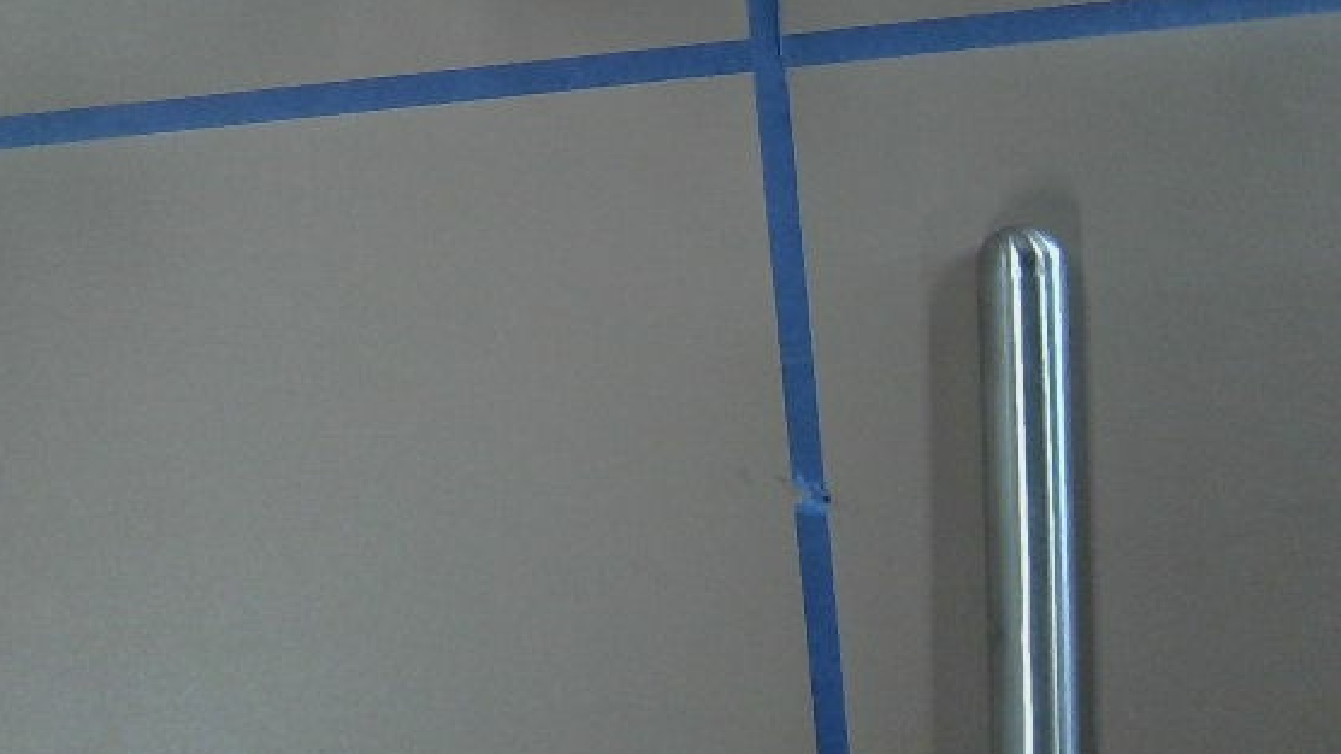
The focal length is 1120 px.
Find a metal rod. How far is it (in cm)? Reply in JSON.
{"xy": [1034, 646], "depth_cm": 33.1}
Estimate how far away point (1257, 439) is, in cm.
33.8
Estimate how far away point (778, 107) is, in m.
0.337
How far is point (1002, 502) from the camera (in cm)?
33.0
